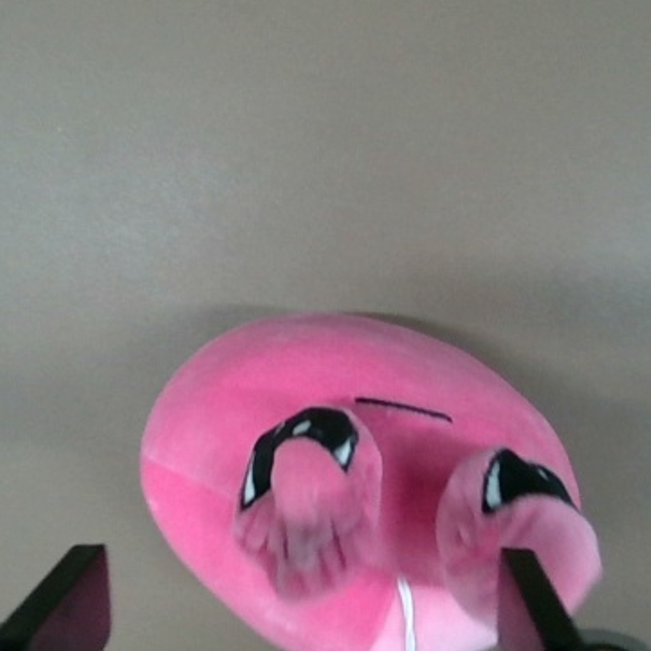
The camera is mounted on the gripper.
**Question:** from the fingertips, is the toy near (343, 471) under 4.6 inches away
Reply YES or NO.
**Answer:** YES

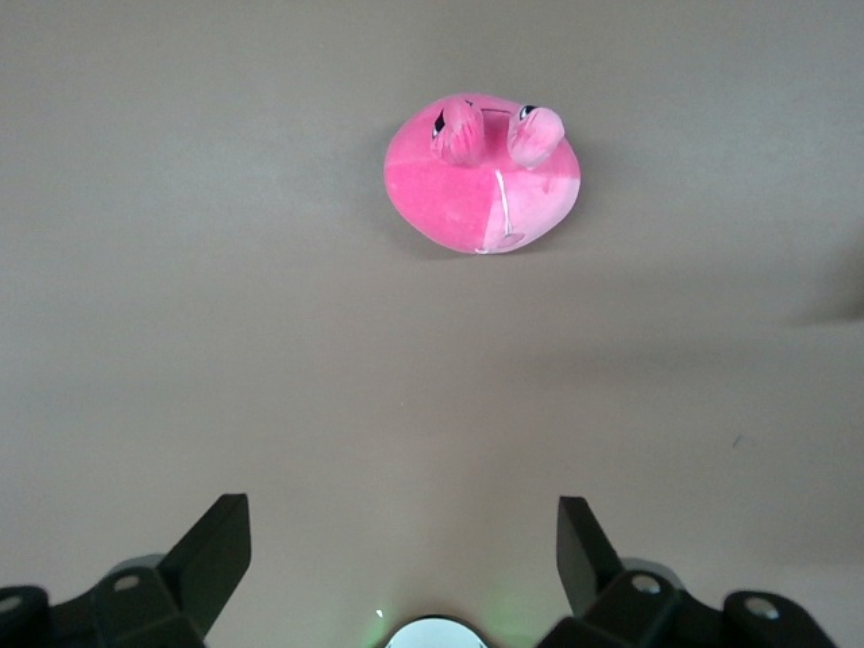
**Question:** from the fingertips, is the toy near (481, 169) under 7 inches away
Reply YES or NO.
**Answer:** NO

